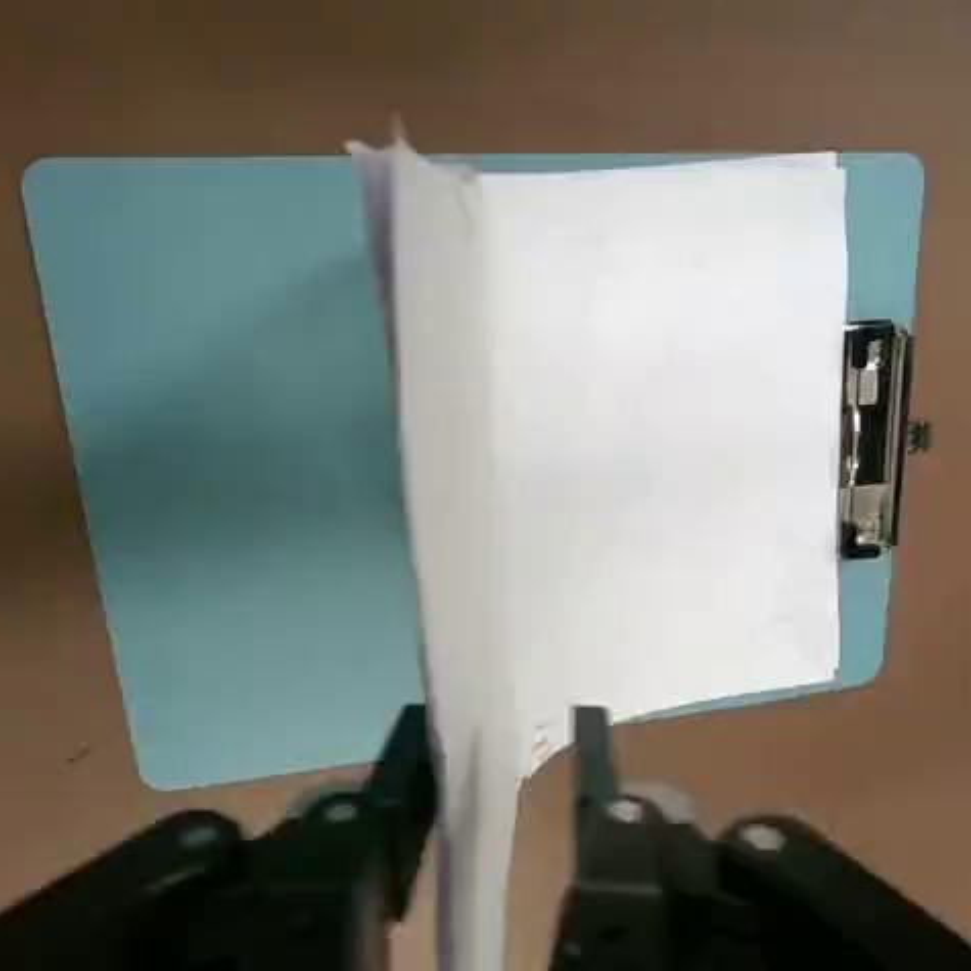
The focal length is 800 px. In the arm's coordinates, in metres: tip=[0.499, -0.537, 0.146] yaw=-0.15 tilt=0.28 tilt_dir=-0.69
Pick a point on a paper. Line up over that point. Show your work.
Paper: pixel (653, 438)
Going straight down, the gripper lands at: (500, 720)
Offset right in the picture ≈ 0.082 m
Offset up in the picture ≈ 0.029 m
Picture right, in the arm's axes = (cos(yaw), sin(yaw)) = (cos(-0.15), sin(-0.15)) = (0.989, -0.149)
Picture up, in the arm's axes = (-sin(yaw), cos(yaw)) = (0.149, 0.989)
Move = offset right * picture right + offset up * picture up = 0.082 * (0.989, -0.149) + 0.029 * (0.149, 0.989) = (0.085, 0.016) m
Target = tip + move = (0.499, -0.537) + (0.085, 0.016) = (0.584, -0.521) m
Length of the move = sqrt(0.085^2 + 0.016^2) = 0.086 m
Already lined up (within 0.02 m)? 0.086 >= 0.02, so no
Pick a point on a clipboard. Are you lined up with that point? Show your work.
Clipboard: pixel (221, 458)
Going straight down, the gripper lands at: (500, 720)
Offset right in the picture ≈ -0.073 m
Offset up in the picture ≈ 0.029 m
Picture right, in the arm's axes = (cos(yaw), sin(yaw)) = (cos(-0.15), sin(-0.15)) = (0.989, -0.149)
Picture up, in the arm's axes = (-sin(yaw), cos(yaw)) = (0.149, 0.989)
Move = offset right * picture right + offset up * picture up = -0.073 * (0.989, -0.149) + 0.029 * (0.149, 0.989) = (-0.068, 0.040) m
Target = tip + move = (0.499, -0.537) + (-0.068, 0.040) = (0.431, -0.497) m
Length of the move = sqrt((-0.068)^2 + 0.040^2) = 0.079 m
Lined up (within 0.02 m)? 0.079 >= 0.02, so no
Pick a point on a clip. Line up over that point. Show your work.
Clip: pixel (873, 438)
Going straight down, the gripper lands at: (500, 720)
Offset right in the picture ≈ 0.175 m
Offset up in the picture ≈ 0.024 m
Picture right, in the arm's axes = (cos(yaw), sin(yaw)) = (cos(-0.15), sin(-0.15)) = (0.989, -0.149)
Picture up, in the arm's axes = (-sin(yaw), cos(yaw)) = (0.149, 0.989)
Move = offset right * picture right + offset up * picture up = 0.175 * (0.989, -0.149) + 0.024 * (0.149, 0.989) = (0.177, -0.002) m
Target = tip + move = (0.499, -0.537) + (0.177, -0.002) = (0.676, -0.539) m
Length of the move = sqrt(0.177^2 + (-0.002)^2) = 0.177 m
Already lined up (within 0.02 m)? 0.177 >= 0.02, so no
